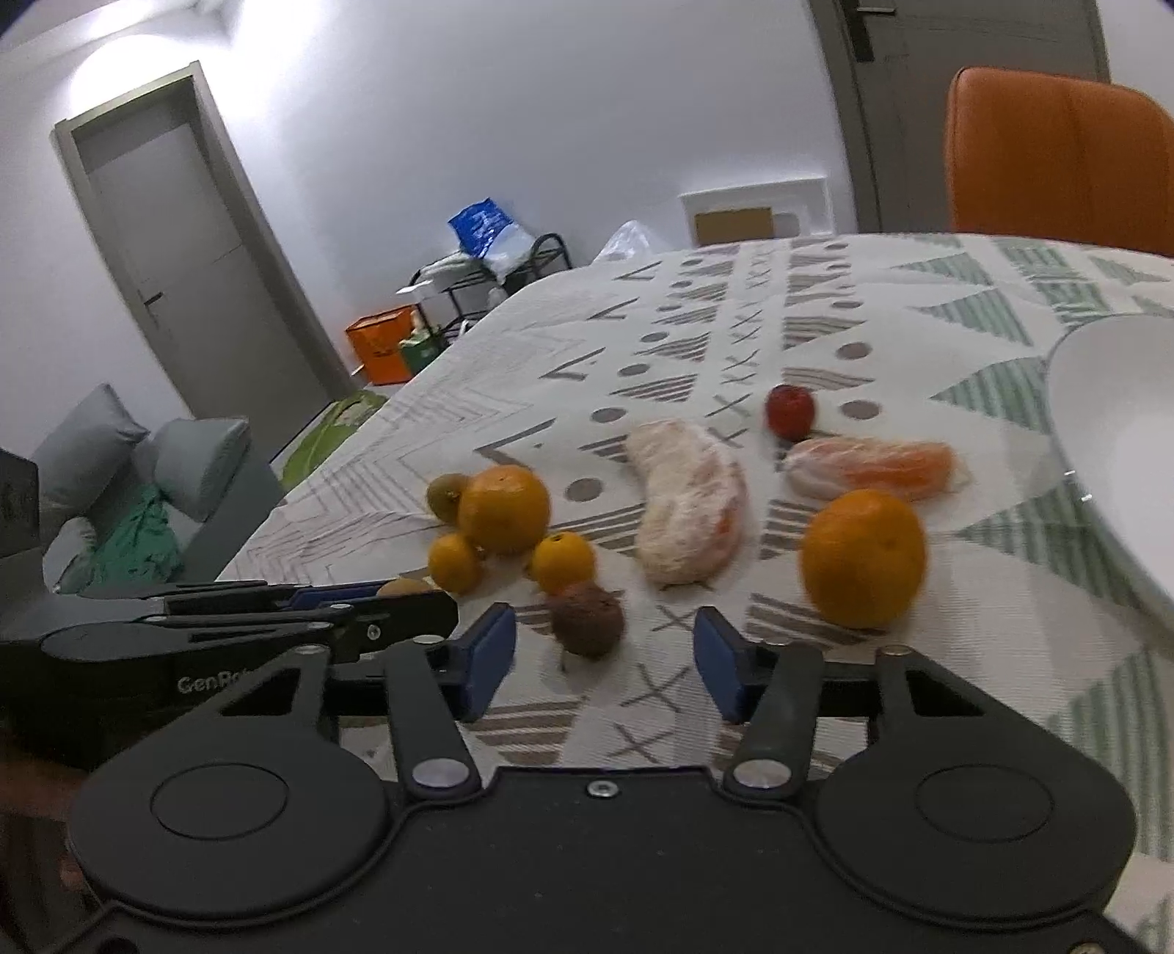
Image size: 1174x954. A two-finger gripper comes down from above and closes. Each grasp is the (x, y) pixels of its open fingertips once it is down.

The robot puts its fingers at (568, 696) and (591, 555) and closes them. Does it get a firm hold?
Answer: No

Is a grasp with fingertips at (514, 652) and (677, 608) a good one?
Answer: Yes

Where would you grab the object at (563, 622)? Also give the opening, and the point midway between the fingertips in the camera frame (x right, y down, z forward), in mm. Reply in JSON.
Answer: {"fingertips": [[514, 646], [677, 606]], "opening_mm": 60, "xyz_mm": [-3, 50, 185]}

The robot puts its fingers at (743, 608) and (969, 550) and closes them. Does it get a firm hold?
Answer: Yes

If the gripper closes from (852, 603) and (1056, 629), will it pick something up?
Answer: No

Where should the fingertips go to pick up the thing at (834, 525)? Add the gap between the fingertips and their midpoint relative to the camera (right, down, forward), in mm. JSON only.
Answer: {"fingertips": [[768, 578], [956, 583]], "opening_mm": 63, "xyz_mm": [82, 31, 157]}

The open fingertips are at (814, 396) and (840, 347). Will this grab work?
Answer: No

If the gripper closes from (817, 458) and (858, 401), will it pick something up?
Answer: No

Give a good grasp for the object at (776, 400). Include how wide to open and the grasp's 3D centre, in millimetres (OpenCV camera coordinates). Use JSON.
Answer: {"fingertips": [[758, 405], [823, 428]], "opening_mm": 36, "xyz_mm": [82, -30, 230]}

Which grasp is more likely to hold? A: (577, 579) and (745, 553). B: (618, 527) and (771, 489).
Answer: B

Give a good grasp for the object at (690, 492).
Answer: [[621, 511], [765, 468]]

